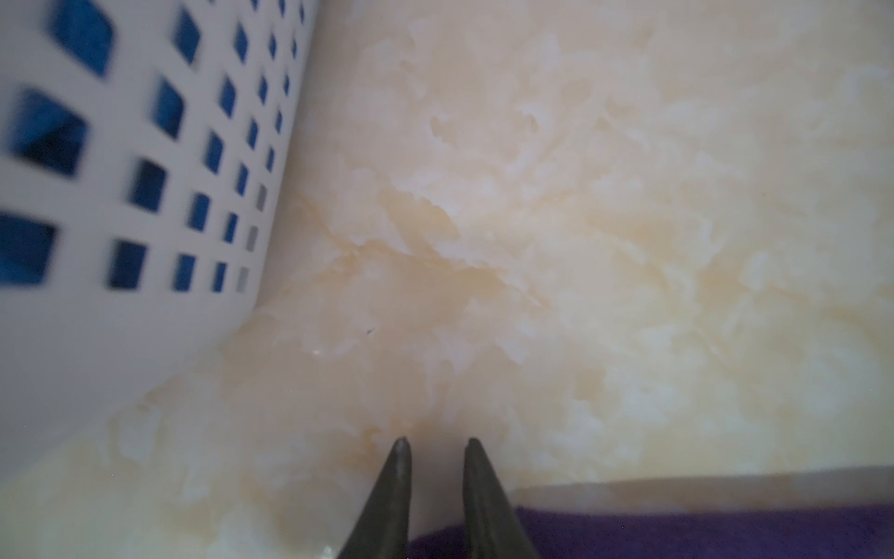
Moving the dark purple towel at column 594, row 538 away from the photo's centre by pushing: which side is the pusher on, left or right? left
With sorted(objs, key=lambda o: o.x), would the dark purple towel at column 594, row 538 appear before or after a detection at the image's centre column? after
